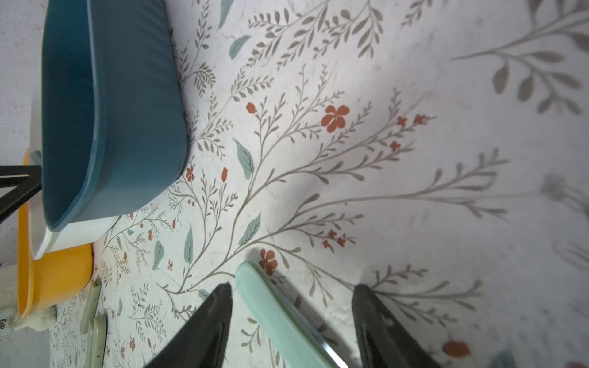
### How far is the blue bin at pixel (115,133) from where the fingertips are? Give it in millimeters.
139 millimetres.

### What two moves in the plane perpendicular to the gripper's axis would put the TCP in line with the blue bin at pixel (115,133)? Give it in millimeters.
Left 111 millimetres; up 55 millimetres.

